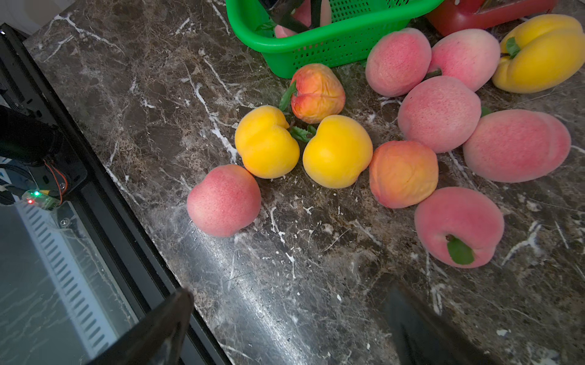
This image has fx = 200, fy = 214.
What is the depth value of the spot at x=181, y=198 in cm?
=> 29.9cm
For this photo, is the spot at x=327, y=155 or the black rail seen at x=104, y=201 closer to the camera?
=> the spot at x=327, y=155
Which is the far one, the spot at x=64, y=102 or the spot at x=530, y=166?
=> the spot at x=64, y=102
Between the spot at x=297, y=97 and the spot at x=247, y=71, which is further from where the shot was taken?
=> the spot at x=247, y=71
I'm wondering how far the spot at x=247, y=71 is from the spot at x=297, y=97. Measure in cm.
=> 12.9cm
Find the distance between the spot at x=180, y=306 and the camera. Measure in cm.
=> 8.5cm
